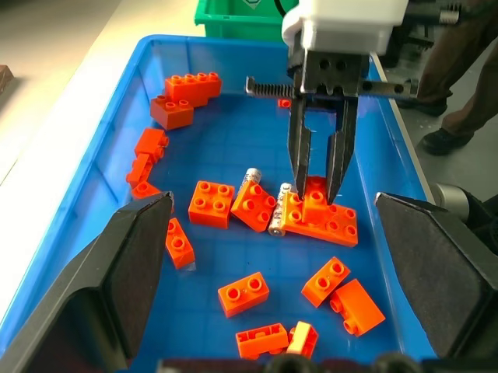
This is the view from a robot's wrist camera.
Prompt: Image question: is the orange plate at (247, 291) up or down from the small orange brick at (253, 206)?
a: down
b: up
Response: a: down

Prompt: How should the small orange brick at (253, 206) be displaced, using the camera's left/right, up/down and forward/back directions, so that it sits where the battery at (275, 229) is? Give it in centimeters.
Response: right 1.6 centimeters / down 1.7 centimeters / back 0.0 centimeters

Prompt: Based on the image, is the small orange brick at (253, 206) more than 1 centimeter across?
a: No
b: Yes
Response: b: Yes

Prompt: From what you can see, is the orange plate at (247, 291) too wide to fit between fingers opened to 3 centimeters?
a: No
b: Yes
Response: a: No

